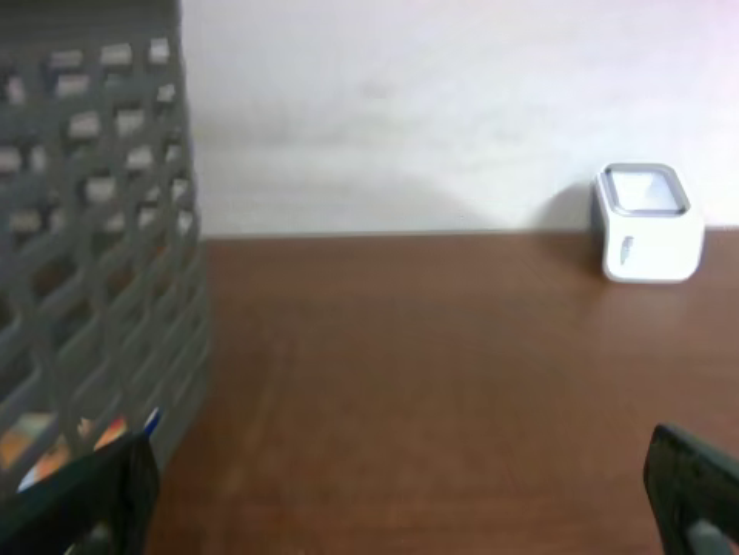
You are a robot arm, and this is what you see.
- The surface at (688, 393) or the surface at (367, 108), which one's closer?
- The surface at (688, 393).
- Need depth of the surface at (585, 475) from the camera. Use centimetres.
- 29.7 cm.
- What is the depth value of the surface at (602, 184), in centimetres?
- 52.2 cm.
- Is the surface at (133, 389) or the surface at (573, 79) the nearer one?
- The surface at (133, 389).
